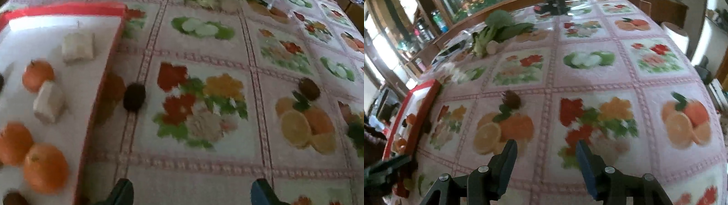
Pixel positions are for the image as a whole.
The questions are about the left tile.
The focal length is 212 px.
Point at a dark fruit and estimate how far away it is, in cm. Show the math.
Position in the image: (135, 97)
Edges: (130, 112), (138, 82)
Span in the image = √((138 − 130)² + (112 − 82)²) = 31 px
Actual span ≈ 2.7 cm
Distance from the camera = focal length × actual span / span in the image = 212 × 2.7 / 31 = 18.5 cm
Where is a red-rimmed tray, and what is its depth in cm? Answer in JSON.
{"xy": [64, 8], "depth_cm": 20.4}
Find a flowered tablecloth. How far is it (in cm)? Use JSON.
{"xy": [195, 161], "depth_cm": 16.7}
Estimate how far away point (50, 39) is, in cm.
20.3
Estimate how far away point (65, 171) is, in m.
0.127
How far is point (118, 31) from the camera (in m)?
0.182
